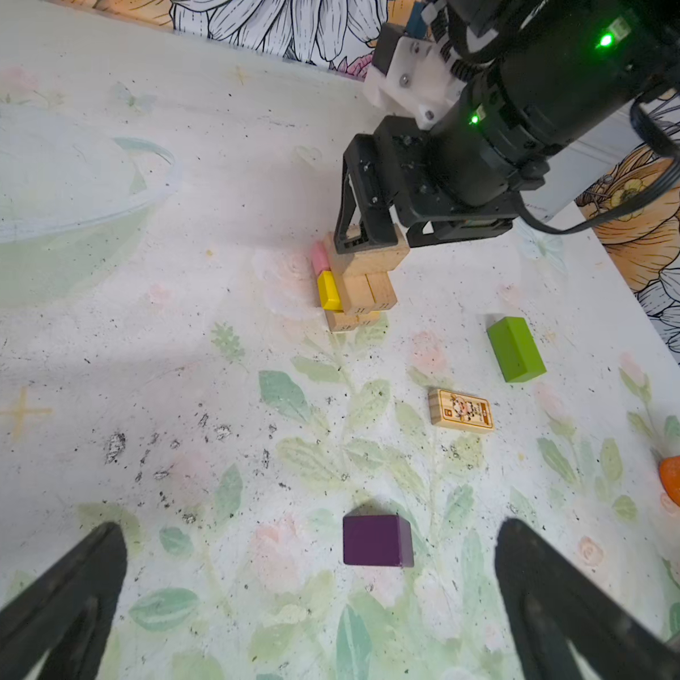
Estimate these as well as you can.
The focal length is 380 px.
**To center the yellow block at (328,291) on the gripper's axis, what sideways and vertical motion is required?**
1.7 cm to the right; 3.8 cm down

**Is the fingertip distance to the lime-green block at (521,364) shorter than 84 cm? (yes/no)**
yes

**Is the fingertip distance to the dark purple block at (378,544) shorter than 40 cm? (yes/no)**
yes

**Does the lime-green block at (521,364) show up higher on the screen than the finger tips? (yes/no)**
yes

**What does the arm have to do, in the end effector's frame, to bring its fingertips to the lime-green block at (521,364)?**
21.9 cm to the right; 12.2 cm down; 27.3 cm forward

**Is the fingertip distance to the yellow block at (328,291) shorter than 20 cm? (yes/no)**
no

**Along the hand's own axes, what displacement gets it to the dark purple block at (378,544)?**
4.7 cm to the right; 15.8 cm down; 11.3 cm forward

